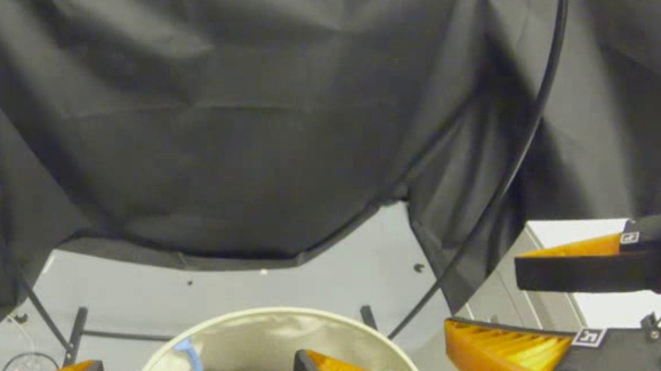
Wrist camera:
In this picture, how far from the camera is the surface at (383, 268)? Around 133.0 centimeters
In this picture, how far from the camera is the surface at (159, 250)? Around 107.9 centimeters
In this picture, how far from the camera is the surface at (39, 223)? Around 86.4 centimeters
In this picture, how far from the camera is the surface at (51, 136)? Around 79.1 centimeters
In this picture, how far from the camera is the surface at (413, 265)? Around 139.2 centimeters
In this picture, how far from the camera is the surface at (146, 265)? Around 102.5 centimeters
